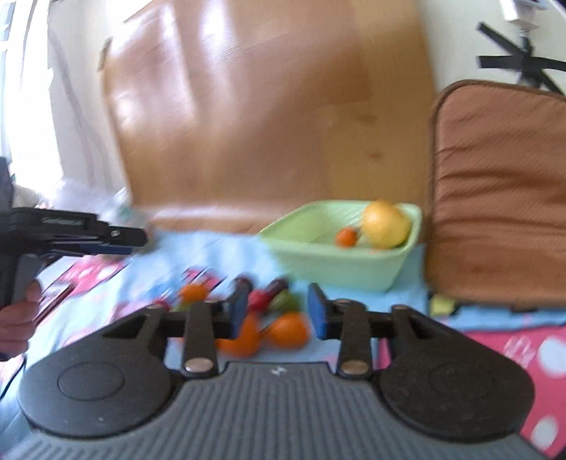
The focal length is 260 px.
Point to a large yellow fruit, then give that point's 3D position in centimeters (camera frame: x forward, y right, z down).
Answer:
[386, 225], at (29.6, 12.9, -0.4)

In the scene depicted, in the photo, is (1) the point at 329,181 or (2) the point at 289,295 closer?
(2) the point at 289,295

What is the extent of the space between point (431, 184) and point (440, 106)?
109 millimetres

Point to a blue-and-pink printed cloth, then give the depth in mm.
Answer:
(219,248), 414 mm

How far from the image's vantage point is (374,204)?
32.0cm

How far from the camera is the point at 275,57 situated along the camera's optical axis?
0.329 meters

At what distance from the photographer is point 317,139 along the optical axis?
14.69 inches

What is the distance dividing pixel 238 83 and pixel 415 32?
28.0cm

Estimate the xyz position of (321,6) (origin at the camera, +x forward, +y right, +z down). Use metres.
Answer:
(0.262, 0.060, -0.302)

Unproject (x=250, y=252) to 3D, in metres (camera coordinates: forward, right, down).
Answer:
(0.383, -0.040, 0.035)

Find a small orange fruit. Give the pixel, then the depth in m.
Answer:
(346, 236), 0.310 m

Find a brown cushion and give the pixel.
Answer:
(502, 198)

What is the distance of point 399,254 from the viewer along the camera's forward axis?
0.209 metres

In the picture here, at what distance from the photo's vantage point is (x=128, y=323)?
2.84 inches

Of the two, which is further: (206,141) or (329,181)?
(206,141)

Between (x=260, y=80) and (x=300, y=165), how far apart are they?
0.494 feet

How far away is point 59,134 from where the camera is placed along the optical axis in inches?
22.12

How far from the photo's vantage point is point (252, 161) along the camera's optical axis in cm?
44.2

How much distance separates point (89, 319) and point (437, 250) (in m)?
0.450

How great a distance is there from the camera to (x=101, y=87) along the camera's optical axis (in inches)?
21.53
